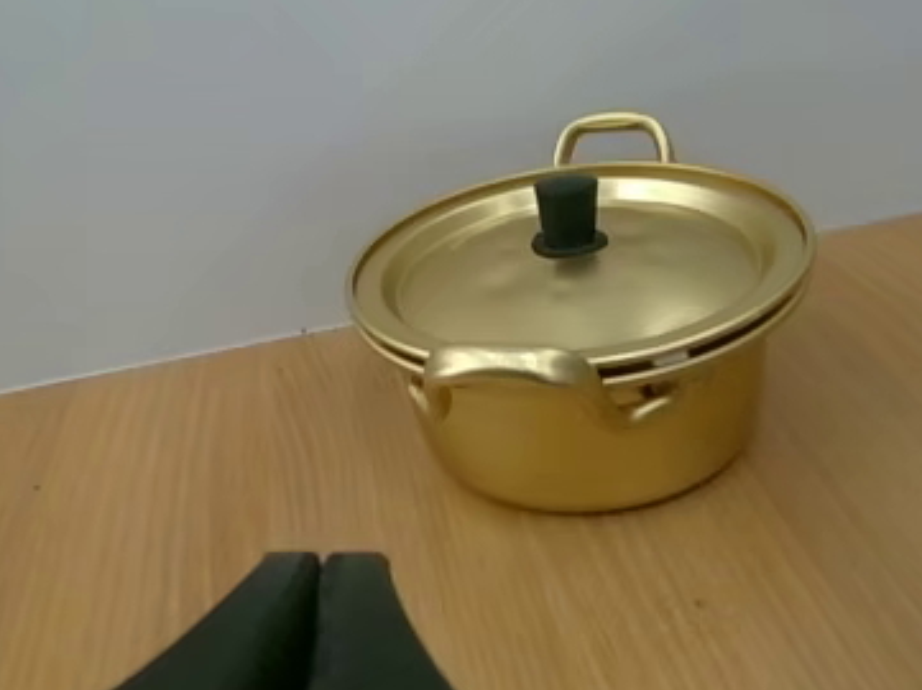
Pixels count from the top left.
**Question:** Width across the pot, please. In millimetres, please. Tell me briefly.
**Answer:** roughly 162 millimetres

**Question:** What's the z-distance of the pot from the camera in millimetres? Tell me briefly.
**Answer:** The pot sits about 328 millimetres away.

